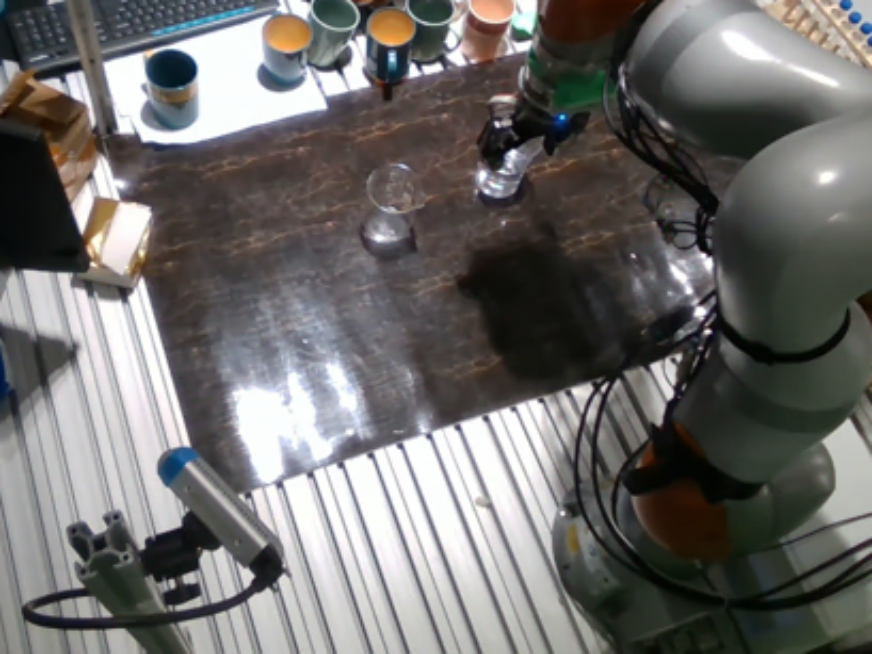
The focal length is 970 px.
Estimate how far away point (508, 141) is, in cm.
127.1
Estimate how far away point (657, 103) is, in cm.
87.7
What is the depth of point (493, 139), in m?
1.244
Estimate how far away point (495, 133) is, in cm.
123.5
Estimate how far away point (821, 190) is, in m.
0.701
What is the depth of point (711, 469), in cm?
91.7
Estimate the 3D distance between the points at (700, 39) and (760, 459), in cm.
38.4
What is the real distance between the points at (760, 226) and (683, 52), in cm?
20.3
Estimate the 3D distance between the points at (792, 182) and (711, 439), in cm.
30.2
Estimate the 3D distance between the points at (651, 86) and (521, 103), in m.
0.340
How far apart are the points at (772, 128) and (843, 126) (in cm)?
8.4
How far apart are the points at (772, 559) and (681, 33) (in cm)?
53.7
